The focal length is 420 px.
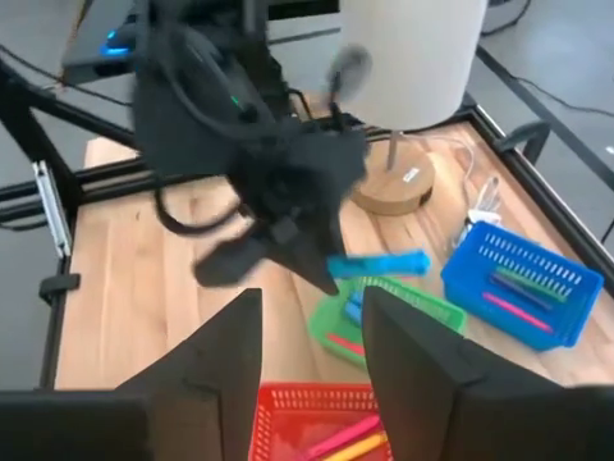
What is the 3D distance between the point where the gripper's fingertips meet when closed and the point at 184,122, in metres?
0.15

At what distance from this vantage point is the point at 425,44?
17.24 inches

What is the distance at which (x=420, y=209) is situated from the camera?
0.66 m

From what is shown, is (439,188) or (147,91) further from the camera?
(439,188)

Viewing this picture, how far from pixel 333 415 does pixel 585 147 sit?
79.65 inches

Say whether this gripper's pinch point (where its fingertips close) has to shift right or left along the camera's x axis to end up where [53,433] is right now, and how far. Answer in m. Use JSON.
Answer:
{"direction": "left", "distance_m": 0.023}

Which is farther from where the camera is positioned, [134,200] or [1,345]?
[1,345]

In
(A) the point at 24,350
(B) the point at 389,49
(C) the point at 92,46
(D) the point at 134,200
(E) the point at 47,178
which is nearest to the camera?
(B) the point at 389,49

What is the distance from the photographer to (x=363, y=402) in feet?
1.50

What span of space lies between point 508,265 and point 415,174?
18.9 centimetres

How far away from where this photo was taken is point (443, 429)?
6.7cm

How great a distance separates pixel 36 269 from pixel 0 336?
0.29m

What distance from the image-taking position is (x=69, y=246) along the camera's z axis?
638 millimetres

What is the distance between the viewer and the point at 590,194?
1.80 metres

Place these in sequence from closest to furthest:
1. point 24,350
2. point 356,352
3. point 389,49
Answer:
point 389,49 → point 356,352 → point 24,350

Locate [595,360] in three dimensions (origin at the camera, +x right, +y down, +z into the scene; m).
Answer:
(0.336, 0.152, 0.506)

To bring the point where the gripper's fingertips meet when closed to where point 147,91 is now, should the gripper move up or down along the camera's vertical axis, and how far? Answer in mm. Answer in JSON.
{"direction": "up", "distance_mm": 93}

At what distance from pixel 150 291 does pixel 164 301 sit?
0.03 metres

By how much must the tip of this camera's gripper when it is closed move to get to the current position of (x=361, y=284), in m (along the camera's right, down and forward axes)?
(0.068, 0.052, 0.440)

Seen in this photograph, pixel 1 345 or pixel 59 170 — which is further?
pixel 1 345

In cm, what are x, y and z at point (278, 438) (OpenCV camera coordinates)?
(-3.3, 23.2, 45.7)

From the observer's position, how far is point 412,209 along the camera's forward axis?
25.61 inches

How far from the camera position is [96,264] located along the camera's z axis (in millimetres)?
618

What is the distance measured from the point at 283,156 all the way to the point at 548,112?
2279 mm

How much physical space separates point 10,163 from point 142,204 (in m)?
1.83

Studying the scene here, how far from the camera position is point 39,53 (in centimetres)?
250.2

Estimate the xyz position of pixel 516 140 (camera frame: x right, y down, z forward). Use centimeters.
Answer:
(34.1, -14.8, 70.3)
